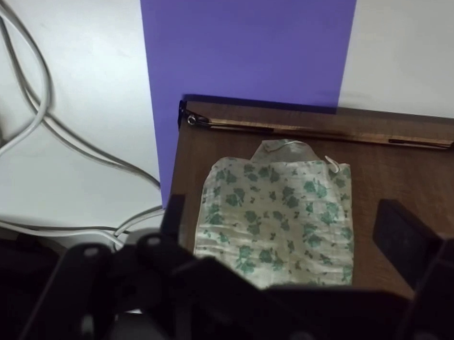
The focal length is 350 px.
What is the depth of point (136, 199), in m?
0.588
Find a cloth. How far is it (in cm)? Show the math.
Position in the image: (275, 230)
Edges: (198, 216), (351, 211)
Apparent size = √((351 - 198)² + (216 - 211)²) = 153 px
Real size ≈ 16.8 cm
Distance = focal length × real size / apparent size = 350 × 16.8 / 153 = 38.4 cm
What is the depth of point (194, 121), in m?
0.458
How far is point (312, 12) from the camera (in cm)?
42.9
